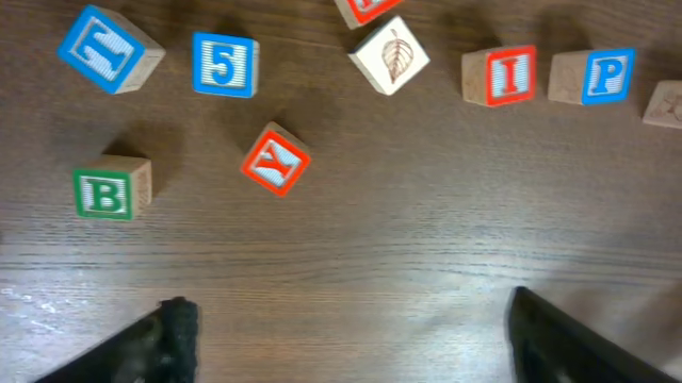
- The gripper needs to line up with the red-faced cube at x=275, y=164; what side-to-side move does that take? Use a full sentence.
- The left/right gap between the gripper fingers and the red-faced cube at x=275, y=164 measures 3.8cm left.
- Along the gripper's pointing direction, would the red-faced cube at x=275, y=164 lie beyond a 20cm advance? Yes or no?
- No.
